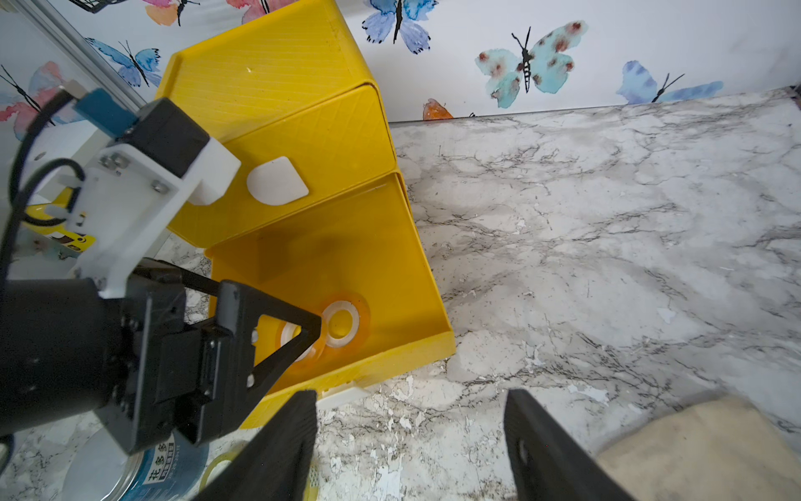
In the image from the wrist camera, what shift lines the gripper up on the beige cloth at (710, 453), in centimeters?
Right: 23.8 centimeters, down: 14.2 centimeters

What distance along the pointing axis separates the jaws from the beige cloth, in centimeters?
6.8 centimeters

